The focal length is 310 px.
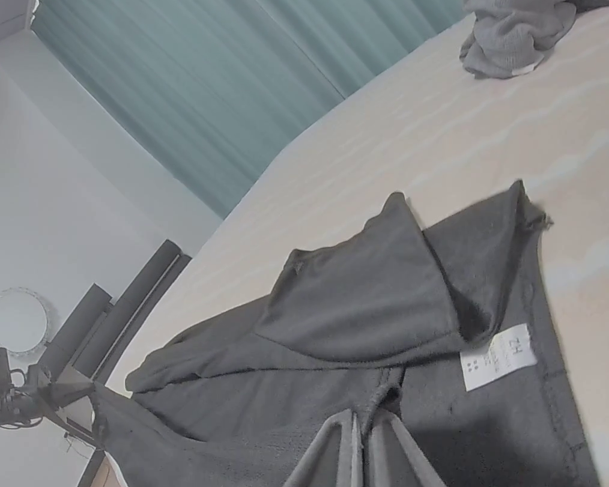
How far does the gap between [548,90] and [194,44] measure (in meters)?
2.083

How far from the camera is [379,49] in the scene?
1.370 m

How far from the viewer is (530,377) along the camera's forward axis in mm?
89

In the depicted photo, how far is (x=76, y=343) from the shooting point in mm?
1877

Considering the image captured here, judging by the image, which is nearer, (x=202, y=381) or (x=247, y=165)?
(x=202, y=381)

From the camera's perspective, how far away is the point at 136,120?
233.6 cm

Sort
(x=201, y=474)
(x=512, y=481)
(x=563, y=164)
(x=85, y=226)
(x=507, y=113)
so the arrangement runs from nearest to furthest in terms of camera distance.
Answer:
(x=512, y=481), (x=563, y=164), (x=201, y=474), (x=507, y=113), (x=85, y=226)

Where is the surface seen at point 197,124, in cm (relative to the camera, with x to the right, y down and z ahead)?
(-79.5, -85.9, 218.2)

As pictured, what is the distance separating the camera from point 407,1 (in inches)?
45.67

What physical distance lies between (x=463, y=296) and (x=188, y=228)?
2.715 meters

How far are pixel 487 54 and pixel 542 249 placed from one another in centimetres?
27.6

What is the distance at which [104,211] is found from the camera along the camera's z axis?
2.221 metres

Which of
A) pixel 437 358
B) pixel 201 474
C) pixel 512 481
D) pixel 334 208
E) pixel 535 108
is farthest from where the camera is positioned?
pixel 334 208

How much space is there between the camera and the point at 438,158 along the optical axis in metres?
0.265

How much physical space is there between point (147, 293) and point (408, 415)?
2.471 meters

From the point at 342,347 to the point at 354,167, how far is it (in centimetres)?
32.6

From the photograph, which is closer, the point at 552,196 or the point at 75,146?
the point at 552,196

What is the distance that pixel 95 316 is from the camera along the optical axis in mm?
2012

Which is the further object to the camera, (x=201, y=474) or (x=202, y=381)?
(x=202, y=381)

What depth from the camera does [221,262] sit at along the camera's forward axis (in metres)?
0.661

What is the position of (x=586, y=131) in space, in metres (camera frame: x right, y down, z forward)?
(0.175, -0.074, 0.142)

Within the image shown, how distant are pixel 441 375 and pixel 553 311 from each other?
0.055 metres

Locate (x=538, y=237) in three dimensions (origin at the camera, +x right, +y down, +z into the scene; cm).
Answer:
(11.6, -0.4, 12.8)
